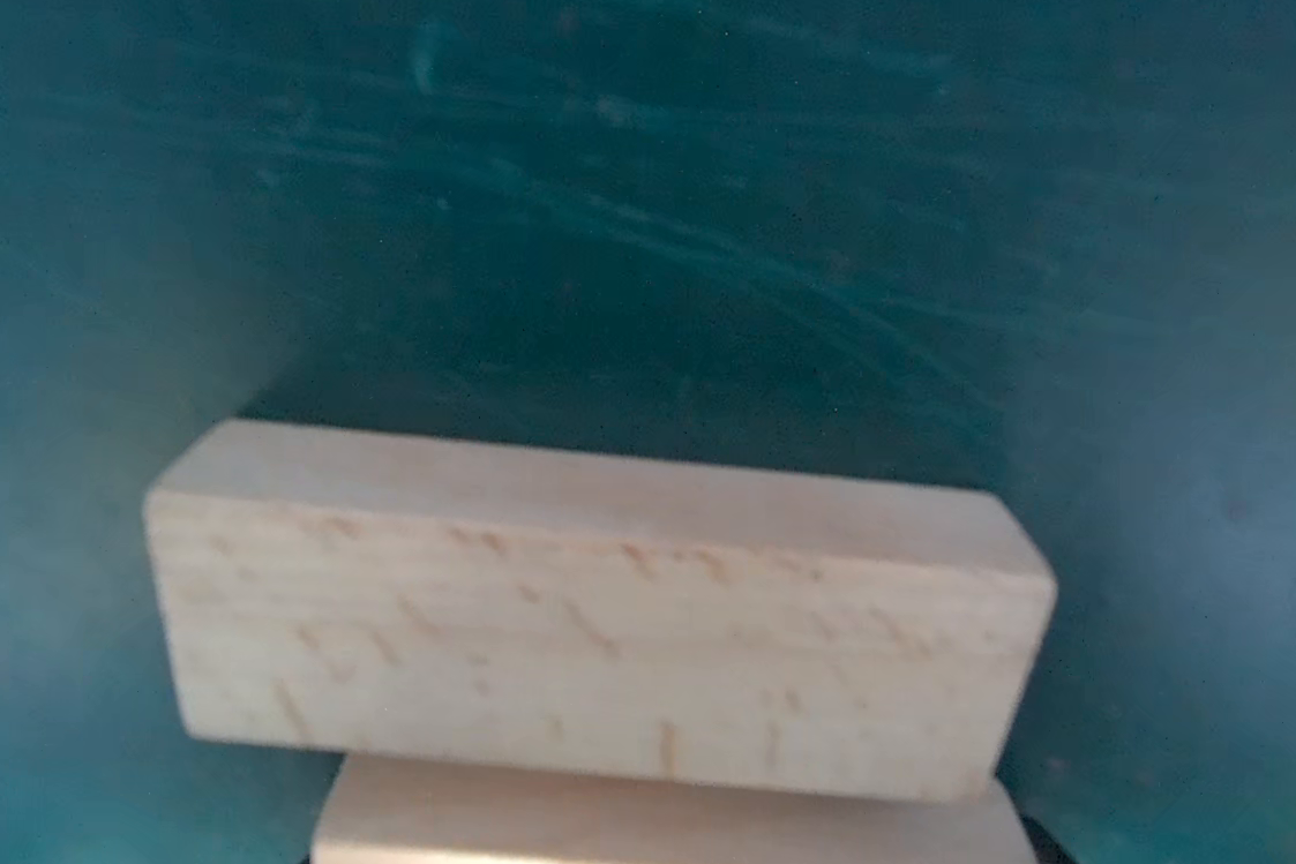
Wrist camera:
> how long the plank at pixel column 433, row 599 in real life
Measure in centimeters. Leave out the unit.
7.5
> Camera distance of the plank at pixel column 433, row 599, in centimeters? Leave out the unit.
6.5
